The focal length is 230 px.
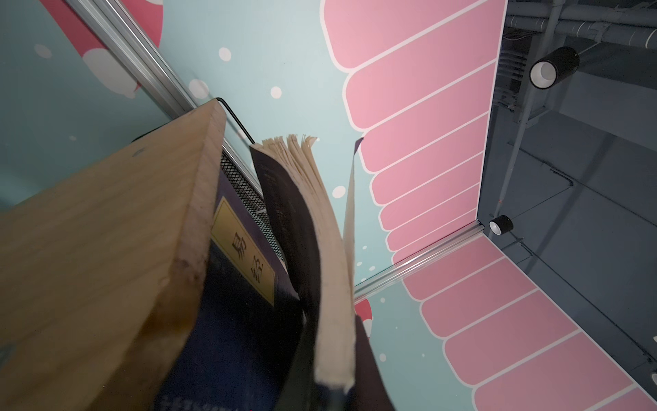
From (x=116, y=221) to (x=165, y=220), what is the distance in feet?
0.117

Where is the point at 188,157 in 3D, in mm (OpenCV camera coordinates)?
(-77, -21, 122)

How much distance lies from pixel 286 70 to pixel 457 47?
0.303 meters

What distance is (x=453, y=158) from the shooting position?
56.2 cm

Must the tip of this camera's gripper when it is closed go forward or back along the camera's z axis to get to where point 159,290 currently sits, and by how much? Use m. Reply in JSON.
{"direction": "back", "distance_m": 0.032}

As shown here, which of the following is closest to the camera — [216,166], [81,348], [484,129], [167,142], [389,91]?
[81,348]

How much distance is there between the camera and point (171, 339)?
62 millimetres

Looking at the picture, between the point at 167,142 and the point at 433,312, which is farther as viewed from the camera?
the point at 433,312

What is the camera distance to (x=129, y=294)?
0.214ft

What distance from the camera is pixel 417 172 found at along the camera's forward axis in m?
0.549

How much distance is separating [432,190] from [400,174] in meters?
0.130

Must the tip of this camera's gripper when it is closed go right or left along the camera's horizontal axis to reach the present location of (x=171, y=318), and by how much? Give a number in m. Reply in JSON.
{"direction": "left", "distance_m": 0.043}

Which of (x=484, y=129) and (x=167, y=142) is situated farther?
(x=484, y=129)

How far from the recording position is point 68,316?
2.69 inches

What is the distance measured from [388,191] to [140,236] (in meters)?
0.517

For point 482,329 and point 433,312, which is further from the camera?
point 433,312

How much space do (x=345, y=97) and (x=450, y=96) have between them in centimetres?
22.6

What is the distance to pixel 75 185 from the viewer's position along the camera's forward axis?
0.164 metres

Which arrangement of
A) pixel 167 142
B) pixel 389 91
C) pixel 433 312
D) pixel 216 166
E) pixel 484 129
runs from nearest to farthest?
pixel 216 166 < pixel 167 142 < pixel 389 91 < pixel 484 129 < pixel 433 312

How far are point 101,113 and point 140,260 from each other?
0.331 meters

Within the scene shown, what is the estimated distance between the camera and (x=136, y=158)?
156 millimetres

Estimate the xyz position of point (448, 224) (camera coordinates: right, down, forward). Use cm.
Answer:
(37.0, 7.6, 73.4)

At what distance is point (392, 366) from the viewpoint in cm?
62.8

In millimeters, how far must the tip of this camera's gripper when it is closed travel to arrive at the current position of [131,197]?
112

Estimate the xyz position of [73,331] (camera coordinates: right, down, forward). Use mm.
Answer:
(-72, 34, 64)

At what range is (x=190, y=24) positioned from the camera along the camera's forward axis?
266 millimetres

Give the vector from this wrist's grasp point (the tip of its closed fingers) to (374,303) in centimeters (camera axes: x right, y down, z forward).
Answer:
(13.8, 26.9, 65.2)
